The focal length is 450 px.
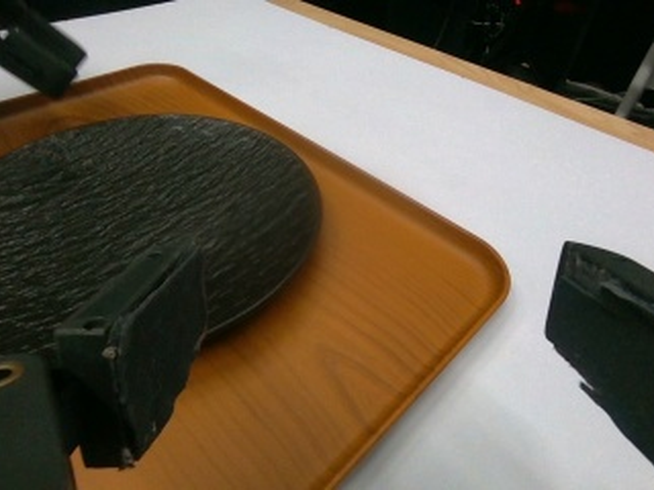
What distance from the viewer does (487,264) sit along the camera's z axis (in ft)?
0.85

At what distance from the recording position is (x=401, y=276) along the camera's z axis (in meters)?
0.26

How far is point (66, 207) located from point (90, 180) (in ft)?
0.09

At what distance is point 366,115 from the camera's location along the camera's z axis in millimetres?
401

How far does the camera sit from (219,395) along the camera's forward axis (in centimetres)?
19.8

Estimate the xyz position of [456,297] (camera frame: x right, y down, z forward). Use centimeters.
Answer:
(7.2, 2.9, 24.7)

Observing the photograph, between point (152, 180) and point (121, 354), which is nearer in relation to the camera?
point (121, 354)

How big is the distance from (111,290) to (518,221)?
0.931ft

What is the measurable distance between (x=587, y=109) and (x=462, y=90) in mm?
147

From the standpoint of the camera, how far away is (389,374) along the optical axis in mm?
210

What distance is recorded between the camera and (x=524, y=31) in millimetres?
1832

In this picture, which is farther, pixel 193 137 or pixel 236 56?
pixel 236 56

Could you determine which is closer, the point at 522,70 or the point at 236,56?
the point at 236,56

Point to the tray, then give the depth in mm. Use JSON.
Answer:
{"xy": [381, 337], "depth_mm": 224}

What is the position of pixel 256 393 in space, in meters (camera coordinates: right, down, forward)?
(-0.032, 0.067, 0.200)

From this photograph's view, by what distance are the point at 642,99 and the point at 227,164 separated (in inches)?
82.21

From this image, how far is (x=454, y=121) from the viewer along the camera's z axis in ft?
1.31

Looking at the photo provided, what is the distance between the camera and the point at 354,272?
10.06 inches
